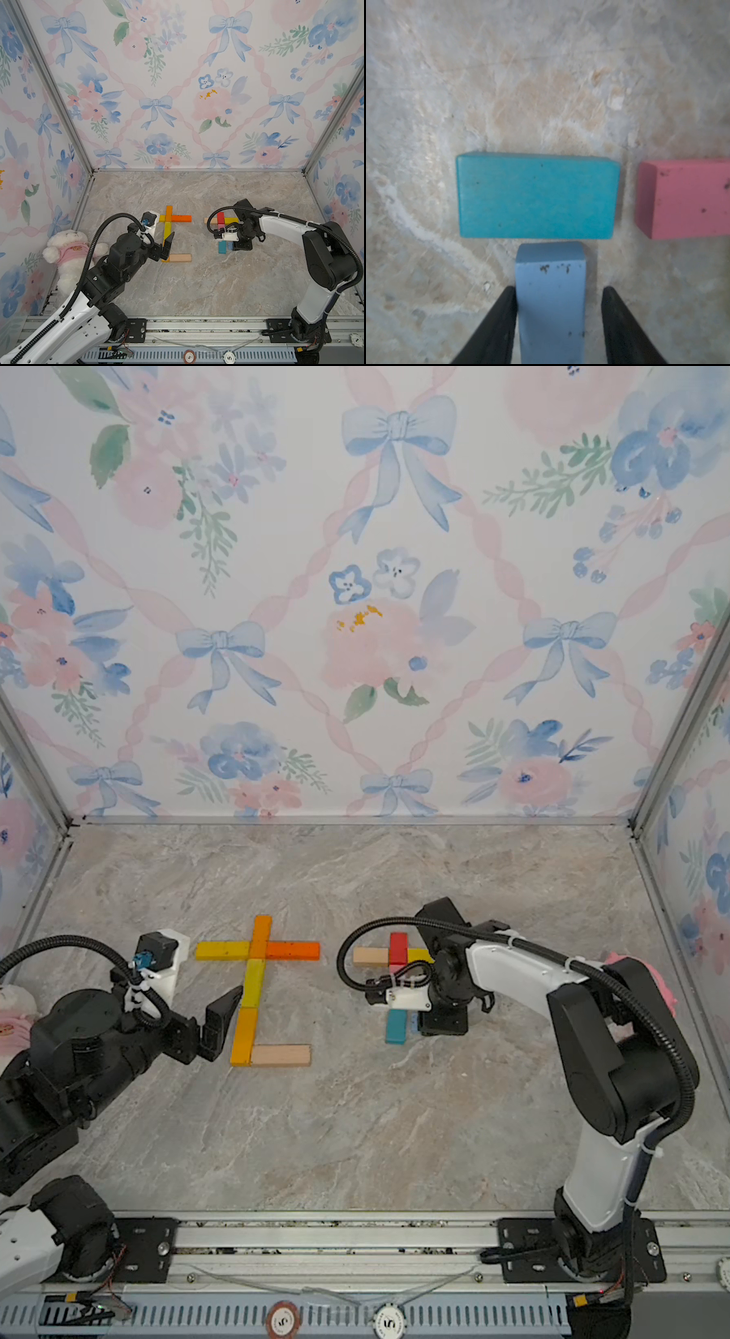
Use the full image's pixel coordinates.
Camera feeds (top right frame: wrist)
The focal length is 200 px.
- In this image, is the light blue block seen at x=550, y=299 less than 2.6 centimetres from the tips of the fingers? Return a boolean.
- True
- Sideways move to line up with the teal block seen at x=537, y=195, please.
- 1.0 centimetres left.
